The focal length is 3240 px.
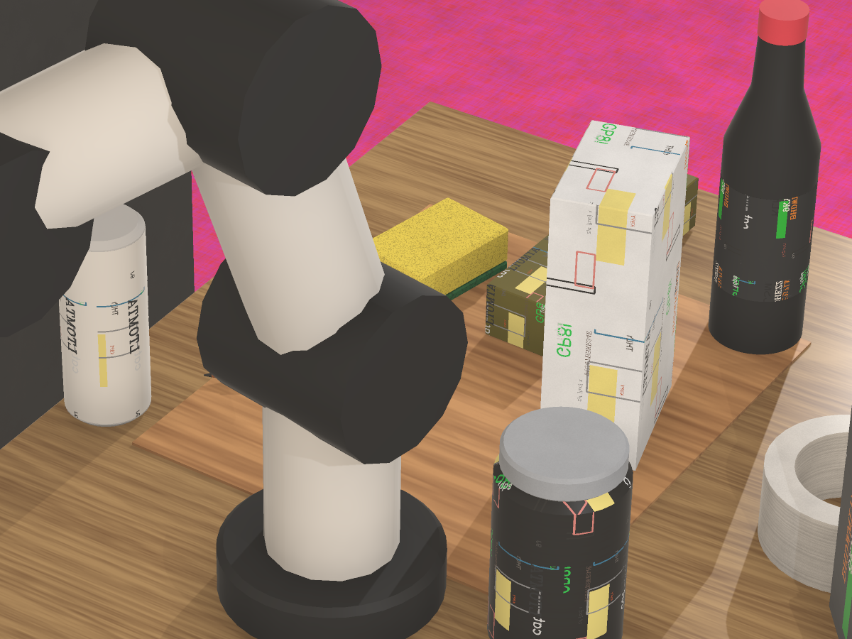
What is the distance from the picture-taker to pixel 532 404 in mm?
1995

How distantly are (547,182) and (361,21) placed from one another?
659 millimetres

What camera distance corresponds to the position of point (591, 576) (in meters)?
1.744

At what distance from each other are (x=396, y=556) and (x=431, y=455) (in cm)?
14.8

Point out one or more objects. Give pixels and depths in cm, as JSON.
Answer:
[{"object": "bottle", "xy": [767, 194], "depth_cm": 197.8}, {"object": "sponge", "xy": [446, 248], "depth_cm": 208.1}]

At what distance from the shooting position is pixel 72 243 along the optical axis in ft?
5.242

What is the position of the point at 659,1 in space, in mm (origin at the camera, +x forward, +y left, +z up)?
(3893, -280, 381)

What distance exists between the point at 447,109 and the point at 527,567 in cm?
62.0

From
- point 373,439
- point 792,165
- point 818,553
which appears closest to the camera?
point 373,439

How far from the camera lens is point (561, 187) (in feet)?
6.106

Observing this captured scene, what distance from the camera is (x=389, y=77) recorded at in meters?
3.731

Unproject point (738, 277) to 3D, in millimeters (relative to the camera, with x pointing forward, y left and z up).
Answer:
(2018, -194, 26)

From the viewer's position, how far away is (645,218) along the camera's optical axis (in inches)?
72.47

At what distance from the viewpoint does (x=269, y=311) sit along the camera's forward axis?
5.509ft

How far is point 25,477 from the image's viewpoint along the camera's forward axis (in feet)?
6.323

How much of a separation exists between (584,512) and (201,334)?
22.7 centimetres

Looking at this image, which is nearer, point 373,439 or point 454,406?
point 373,439

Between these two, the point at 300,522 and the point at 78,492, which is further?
the point at 78,492
